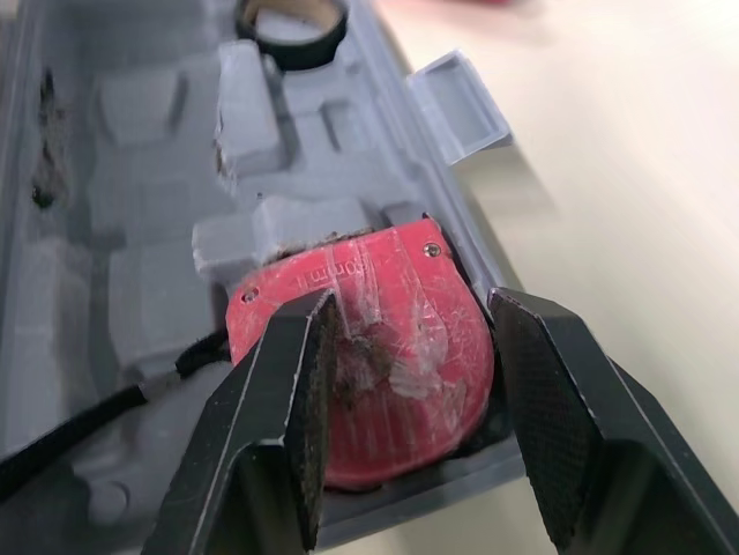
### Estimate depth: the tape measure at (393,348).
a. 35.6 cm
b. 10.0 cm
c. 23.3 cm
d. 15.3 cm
b. 10.0 cm

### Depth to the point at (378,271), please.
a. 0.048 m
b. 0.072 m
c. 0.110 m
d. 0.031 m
c. 0.110 m

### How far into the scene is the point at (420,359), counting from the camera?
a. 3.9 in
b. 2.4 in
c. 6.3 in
a. 3.9 in

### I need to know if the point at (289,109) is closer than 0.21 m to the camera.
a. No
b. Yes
b. Yes

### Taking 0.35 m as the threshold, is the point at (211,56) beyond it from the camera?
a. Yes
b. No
b. No

